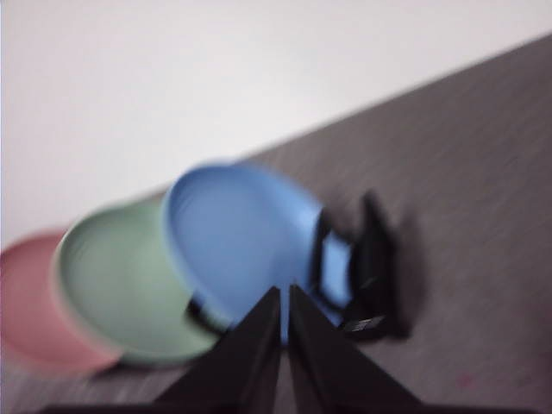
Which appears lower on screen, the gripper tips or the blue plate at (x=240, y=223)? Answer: the gripper tips
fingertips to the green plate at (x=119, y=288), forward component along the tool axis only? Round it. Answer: about 10 inches
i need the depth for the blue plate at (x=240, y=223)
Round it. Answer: about 15 inches
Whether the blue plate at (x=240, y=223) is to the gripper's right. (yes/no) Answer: no
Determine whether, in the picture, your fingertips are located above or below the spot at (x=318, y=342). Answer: above
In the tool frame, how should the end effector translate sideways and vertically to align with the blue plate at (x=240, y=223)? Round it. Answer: left 2 inches, down 3 inches
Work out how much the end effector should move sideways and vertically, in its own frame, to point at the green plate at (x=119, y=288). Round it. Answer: left 7 inches, down 6 inches
